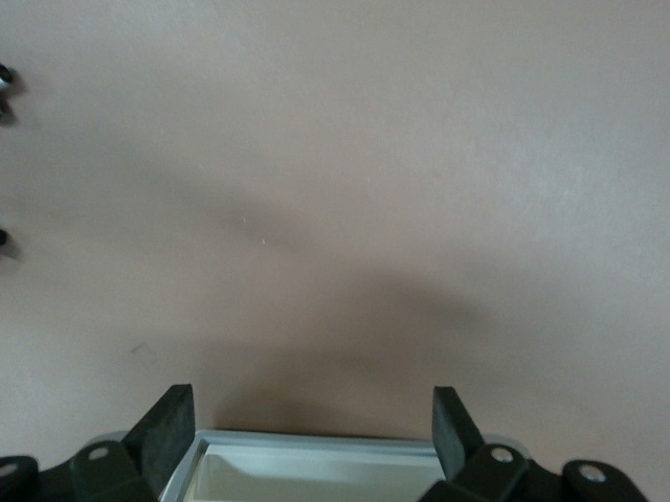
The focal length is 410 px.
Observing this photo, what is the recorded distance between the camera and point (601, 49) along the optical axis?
0.319 metres

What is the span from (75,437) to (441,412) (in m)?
0.467

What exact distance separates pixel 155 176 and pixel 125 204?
1.58 inches

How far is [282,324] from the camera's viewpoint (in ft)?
1.301

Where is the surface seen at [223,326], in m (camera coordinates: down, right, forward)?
(0.070, -0.113, 0.399)

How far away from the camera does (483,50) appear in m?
0.321

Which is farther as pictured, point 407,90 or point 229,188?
point 229,188

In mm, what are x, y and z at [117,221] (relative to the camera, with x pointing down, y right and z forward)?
(-31, -201, 368)

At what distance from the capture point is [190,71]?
0.329 m

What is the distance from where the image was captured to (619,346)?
39.8 centimetres

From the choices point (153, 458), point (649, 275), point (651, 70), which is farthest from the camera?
point (649, 275)

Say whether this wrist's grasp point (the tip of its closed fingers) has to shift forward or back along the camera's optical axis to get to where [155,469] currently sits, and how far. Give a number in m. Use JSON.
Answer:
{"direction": "back", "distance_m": 0.042}

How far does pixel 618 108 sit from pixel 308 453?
16.90 inches

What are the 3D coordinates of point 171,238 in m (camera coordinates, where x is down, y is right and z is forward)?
(-0.015, -0.154, 0.373)

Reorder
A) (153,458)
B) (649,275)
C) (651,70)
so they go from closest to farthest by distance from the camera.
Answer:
(153,458) < (651,70) < (649,275)

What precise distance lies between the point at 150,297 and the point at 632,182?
0.452 metres

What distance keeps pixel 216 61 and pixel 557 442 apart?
0.504m

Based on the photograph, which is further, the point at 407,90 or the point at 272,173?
the point at 272,173

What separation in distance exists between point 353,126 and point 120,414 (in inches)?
15.13

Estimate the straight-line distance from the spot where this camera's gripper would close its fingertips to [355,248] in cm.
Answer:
22.0

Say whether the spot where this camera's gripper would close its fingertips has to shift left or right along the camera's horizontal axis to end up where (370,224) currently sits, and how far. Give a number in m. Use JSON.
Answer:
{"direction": "right", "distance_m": 0.039}

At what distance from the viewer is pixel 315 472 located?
1.398 ft

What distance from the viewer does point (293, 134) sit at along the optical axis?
0.343 meters

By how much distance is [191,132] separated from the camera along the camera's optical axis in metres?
0.344

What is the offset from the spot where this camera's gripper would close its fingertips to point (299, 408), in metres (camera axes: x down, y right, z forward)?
(0.099, -0.030, 0.262)

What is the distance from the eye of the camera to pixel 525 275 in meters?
0.377
